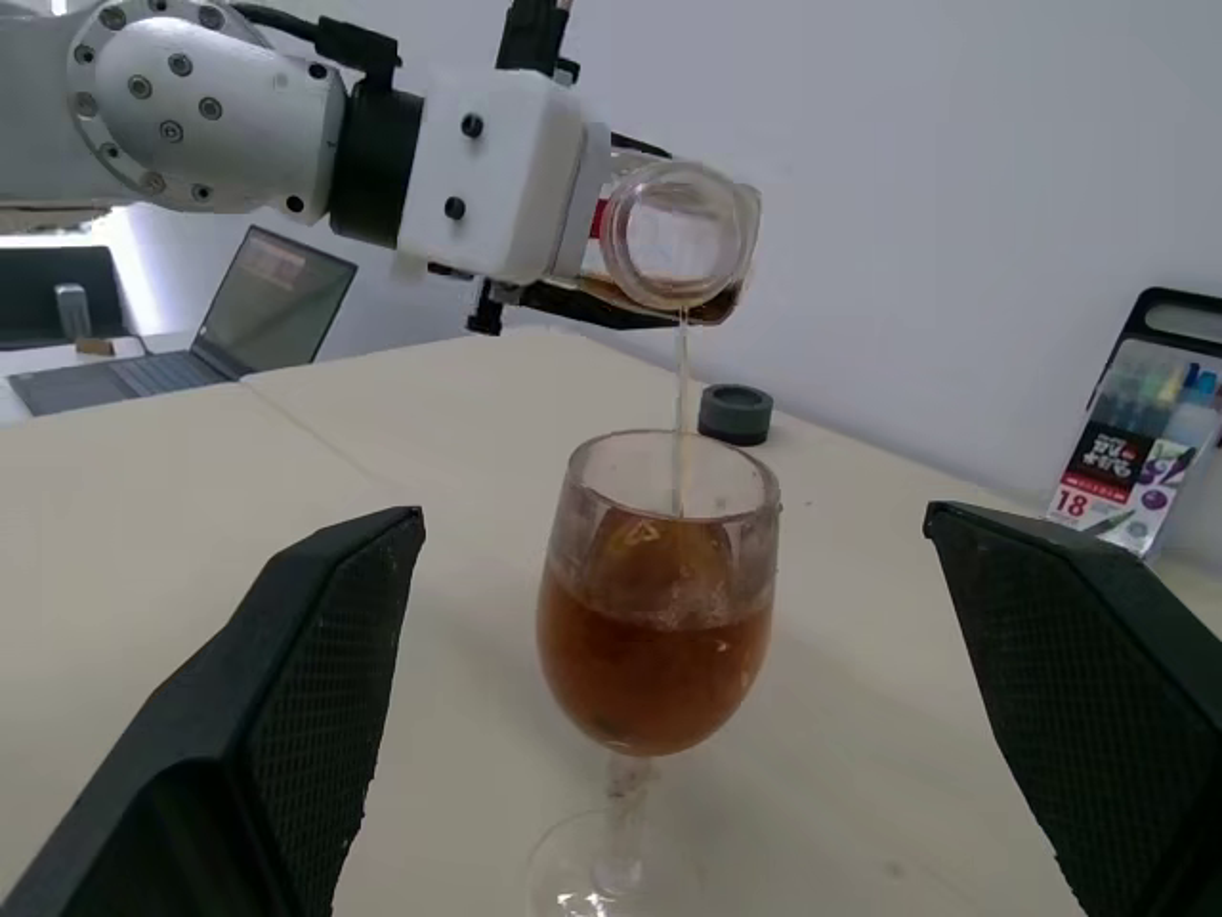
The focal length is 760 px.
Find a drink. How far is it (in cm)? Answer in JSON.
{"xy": [652, 648], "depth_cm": 18.7}
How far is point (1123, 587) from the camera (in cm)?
7.1
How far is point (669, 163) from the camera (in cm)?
18.0
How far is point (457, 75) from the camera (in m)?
0.184
